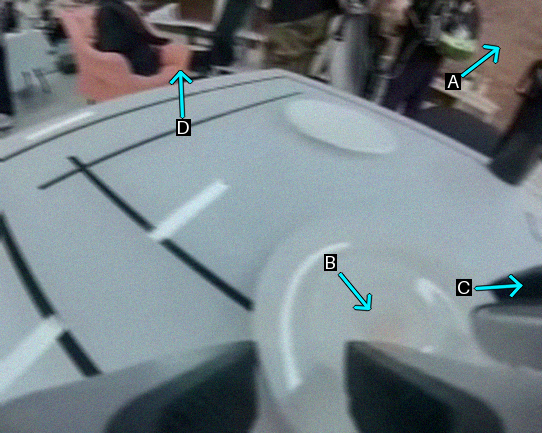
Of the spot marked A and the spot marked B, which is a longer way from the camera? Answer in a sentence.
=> Between the spot marked A and the spot marked B, the one lying at greater depth is the spot marked A.
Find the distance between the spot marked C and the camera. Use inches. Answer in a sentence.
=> The range from the camera to the spot marked C is 4.7 inches.
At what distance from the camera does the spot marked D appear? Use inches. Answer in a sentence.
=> The spot marked D appears at a camera distance of 62.7 inches.
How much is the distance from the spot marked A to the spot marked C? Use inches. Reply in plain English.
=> Straight-line distance, the spot marked A to the spot marked C: 125.0 inches.
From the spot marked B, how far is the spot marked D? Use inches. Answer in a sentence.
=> The real-world distance between the spot marked B and the spot marked D is approximately 74.5 inches.
